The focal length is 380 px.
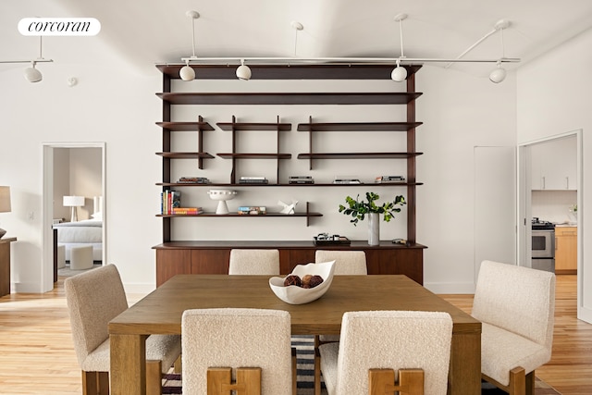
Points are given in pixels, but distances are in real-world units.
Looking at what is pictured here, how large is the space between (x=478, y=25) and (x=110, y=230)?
484 cm

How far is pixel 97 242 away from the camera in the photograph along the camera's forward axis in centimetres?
677

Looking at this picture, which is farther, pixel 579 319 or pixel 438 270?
pixel 438 270

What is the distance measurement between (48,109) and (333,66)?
375cm

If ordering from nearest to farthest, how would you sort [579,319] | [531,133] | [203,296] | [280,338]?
[280,338], [203,296], [579,319], [531,133]

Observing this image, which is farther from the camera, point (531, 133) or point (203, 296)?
point (531, 133)

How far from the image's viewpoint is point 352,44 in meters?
4.23

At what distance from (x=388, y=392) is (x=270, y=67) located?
12.6 feet

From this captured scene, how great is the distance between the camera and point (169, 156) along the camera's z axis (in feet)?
15.5

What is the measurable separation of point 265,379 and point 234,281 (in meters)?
1.11

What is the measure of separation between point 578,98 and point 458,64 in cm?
135

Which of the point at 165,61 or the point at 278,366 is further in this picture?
the point at 165,61

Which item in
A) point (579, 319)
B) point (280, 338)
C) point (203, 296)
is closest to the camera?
point (280, 338)

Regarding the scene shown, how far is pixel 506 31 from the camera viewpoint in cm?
387

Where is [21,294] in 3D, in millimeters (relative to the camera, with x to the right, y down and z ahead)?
(-3545, 1255, 4973)

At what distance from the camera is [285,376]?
1.45 m

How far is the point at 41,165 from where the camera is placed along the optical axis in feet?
16.6

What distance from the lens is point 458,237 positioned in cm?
497

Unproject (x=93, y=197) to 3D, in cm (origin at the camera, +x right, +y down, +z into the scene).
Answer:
(-498, 0, 948)

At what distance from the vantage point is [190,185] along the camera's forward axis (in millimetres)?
4504

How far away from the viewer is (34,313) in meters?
4.18

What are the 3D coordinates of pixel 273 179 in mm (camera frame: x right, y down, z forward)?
(-288, -223, 4883)

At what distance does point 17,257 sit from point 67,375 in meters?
3.16
